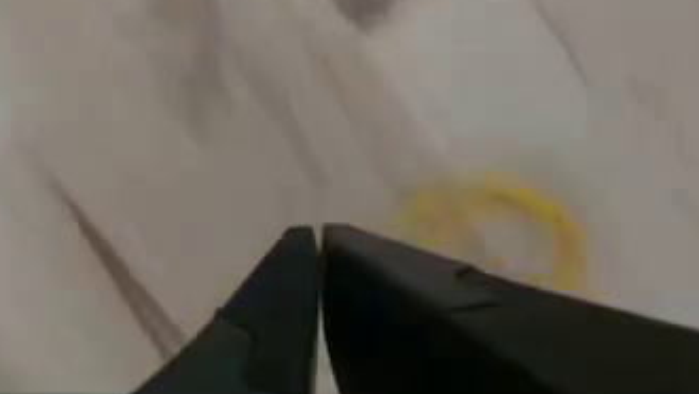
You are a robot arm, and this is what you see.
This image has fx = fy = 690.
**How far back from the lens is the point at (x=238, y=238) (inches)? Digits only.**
5.5

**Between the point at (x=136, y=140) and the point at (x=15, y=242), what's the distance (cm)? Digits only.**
3.3

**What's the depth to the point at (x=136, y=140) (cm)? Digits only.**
13.5

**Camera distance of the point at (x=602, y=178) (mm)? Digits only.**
142

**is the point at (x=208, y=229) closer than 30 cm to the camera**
Yes.

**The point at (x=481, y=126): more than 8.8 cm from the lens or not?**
Yes.

